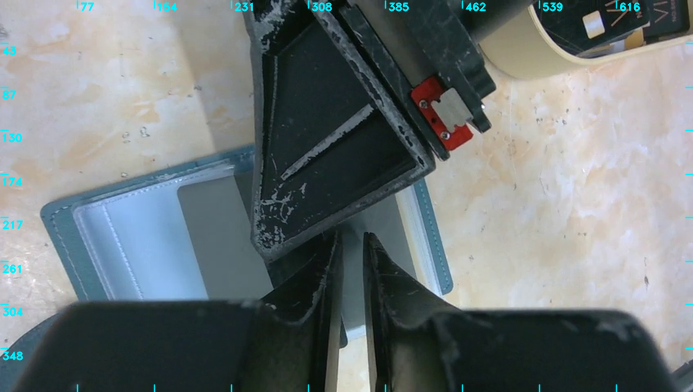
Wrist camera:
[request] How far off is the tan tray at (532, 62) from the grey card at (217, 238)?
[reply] 170mm
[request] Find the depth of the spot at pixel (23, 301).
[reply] 134mm
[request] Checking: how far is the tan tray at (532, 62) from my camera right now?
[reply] 174mm
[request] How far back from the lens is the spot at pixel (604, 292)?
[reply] 242mm
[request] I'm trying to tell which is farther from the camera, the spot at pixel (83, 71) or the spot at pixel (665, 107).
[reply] the spot at pixel (665, 107)
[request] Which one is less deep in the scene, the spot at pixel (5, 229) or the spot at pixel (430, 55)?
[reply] the spot at pixel (430, 55)
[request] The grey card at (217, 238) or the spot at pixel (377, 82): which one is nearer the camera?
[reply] the spot at pixel (377, 82)
